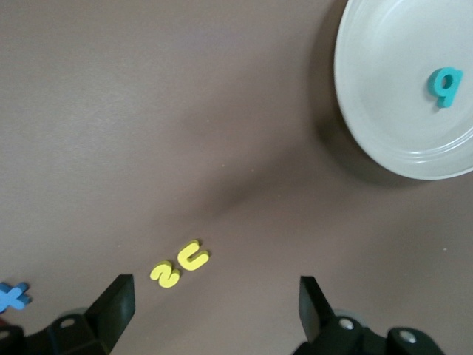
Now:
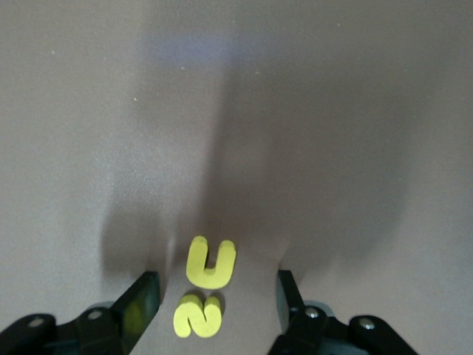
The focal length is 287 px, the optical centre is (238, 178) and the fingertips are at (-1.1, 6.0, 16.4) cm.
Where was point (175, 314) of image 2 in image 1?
[157, 267]
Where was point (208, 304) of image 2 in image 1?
[174, 272]
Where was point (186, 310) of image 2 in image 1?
[163, 268]
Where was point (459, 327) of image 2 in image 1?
out of view
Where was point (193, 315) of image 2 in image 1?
[165, 272]
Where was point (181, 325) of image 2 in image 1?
[156, 274]
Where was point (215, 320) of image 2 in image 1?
[174, 279]
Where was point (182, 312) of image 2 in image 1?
[160, 268]
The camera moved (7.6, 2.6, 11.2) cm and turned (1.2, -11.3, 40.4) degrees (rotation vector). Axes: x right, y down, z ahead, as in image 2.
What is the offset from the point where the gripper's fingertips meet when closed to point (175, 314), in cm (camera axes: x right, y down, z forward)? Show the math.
Match in image 1: (157, 267)
Lens distortion: small
Corrected for the turn = (157, 267) rotated by (-1.2, 11.3, -40.4) degrees = (288, 284)
Parallax in x = 288 - 175 = 113 px
Pixels from centre = 288 - 238 = 50 px
Depth = (focal length * move right - pixels from centre * move ahead) / parallax = (287 * 7.6 - 50 * 11.2) / 113 = (2181.2 - 560) / 113 = 1621.2 / 113 = 14.3 cm
Right of the camera = (x - centre x) * depth / focal length = (175 - 238) * 14.3 / 287 = -3.1 cm
Down from the camera = (y - centre y) * depth / focal length = (314 - 178) * 14.3 / 287 = 6.8 cm
Offset = (right, down, depth) - fingertips = (-3.1, 6.8, 14.3) - (-1.1, 6.0, 16.4) = (-2.0, 0.8, -2.1) cm
Between the fingers? maybe
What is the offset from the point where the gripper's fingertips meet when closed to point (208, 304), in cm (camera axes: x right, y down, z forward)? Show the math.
Match in image 1: (174, 272)
Lens distortion: small
Corrected for the turn = (174, 272) rotated by (-1.2, 11.3, -40.4) degrees = (305, 278)
Parallax in x = 305 - 208 = 97 px
Pixels from centre = 305 - 238 = 67 px
Depth = (focal length * move right - pixels from centre * move ahead) / parallax = (287 * 7.6 - 67 * 11.2) / 97 = (2181.2 - 750.4) / 97 = 1430.8 / 97 = 14.8 cm
Right of the camera = (x - centre x) * depth / focal length = (208 - 238) * 14.8 / 287 = -1.5 cm
Down from the camera = (y - centre y) * depth / focal length = (304 - 178) * 14.8 / 287 = 6.5 cm
Offset = (right, down, depth) - fingertips = (-1.5, 6.5, 14.8) - (-1.1, 6.0, 16.4) = (-0.4, 0.5, -1.6) cm
Between the fingers? yes
